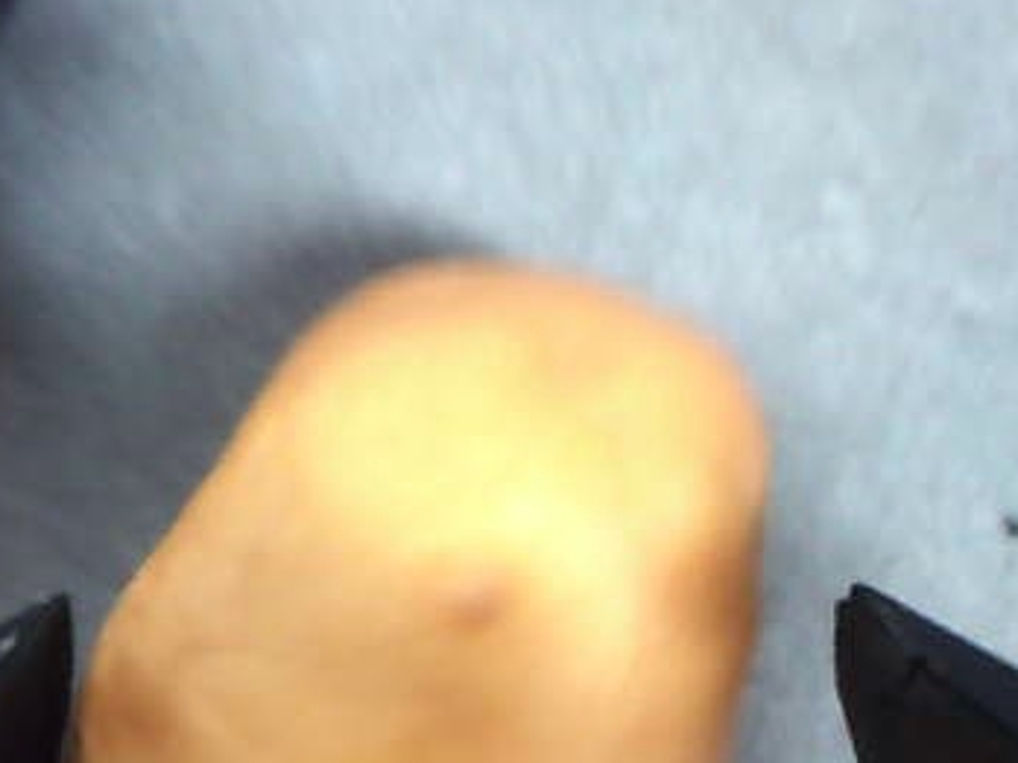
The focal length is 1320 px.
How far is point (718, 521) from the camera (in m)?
0.120
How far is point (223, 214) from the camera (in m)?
0.169
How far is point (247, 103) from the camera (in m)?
0.171
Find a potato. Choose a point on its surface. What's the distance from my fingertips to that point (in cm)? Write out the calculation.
Where the fingertips would meet: at (457, 636), depth ≈ 13.3 cm
Potato: at (422, 632), depth ≈ 10.7 cm
Forward = object depth − fingertip depth = 10.7 − 13.3 = -2.6 cm
Right of the fingertips ≈ -0.3 cm
Down from the fingertips ≈ -0.6 cm
Straight-line distance = √(forward² + right² + down²) = √((-2.6)² + (-0.3)² + (-0.6)²) = 2.7 cm
